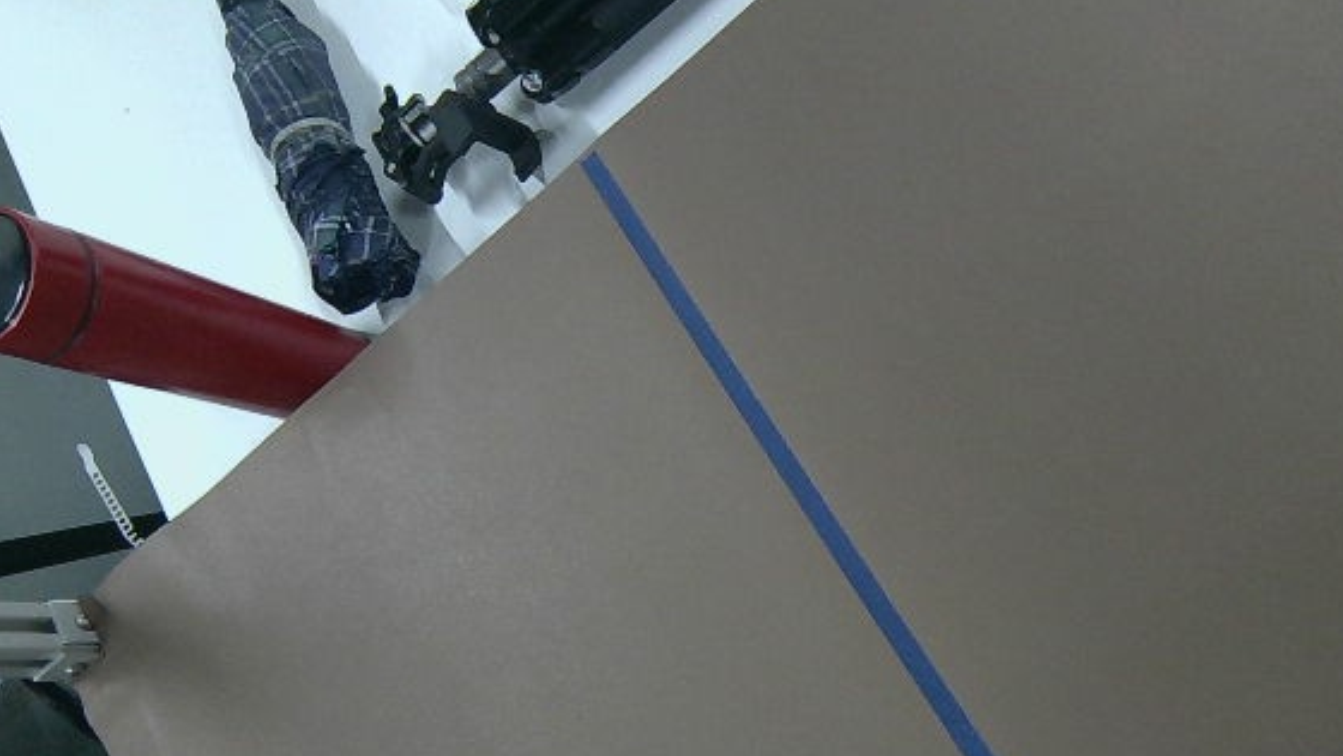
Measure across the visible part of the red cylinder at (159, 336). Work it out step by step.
True size ≈ 6.2 cm
Endpoints: (141, 388), (182, 272)
Apparent size = √((182 - 141)² + (388 - 272)²) = 123 px
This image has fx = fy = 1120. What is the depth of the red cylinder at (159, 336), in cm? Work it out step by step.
Depth = focal length × true size / apparent size = 1120 × 6.2 / 123 = 56.5 cm
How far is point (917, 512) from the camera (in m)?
0.459
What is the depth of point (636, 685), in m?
0.499
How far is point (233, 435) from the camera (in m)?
0.730
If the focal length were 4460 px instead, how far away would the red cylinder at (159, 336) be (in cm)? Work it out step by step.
Depth = focal length × true size / apparent size = 4460 × 6.2 / 123 = 224.8 cm
